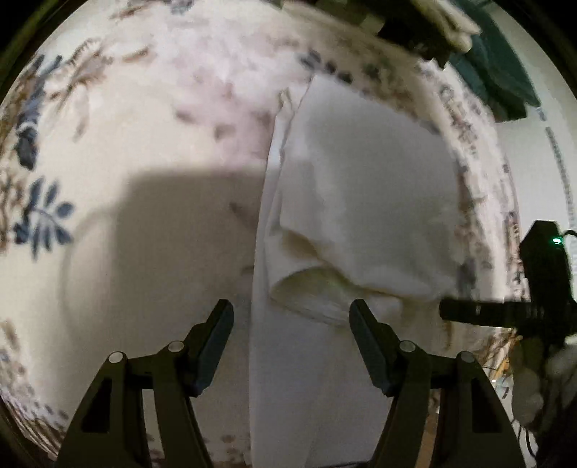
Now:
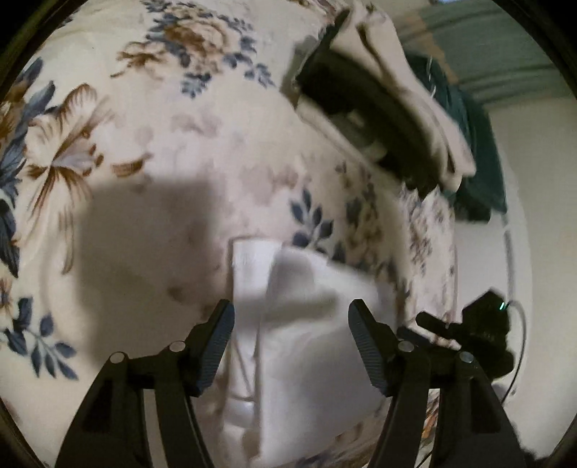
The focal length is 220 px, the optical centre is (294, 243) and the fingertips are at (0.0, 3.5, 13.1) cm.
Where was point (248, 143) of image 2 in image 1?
[242, 22]
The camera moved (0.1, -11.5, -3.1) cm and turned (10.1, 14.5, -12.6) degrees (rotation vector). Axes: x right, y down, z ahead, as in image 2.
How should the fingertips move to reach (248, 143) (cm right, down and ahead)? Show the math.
In image 1: (242, 22)
Lens distortion: too large to triangulate
Depth ≈ 19.4 cm
Right of the camera ≈ -4.4 cm
Down from the camera ≈ -9.7 cm
From the fingertips = (right, down, depth) − fingertips = (-4.4, -9.7, 19.4) − (0.0, 3.5, 13.1) = (-4.4, -13.2, 6.3) cm
Between the fingers? no
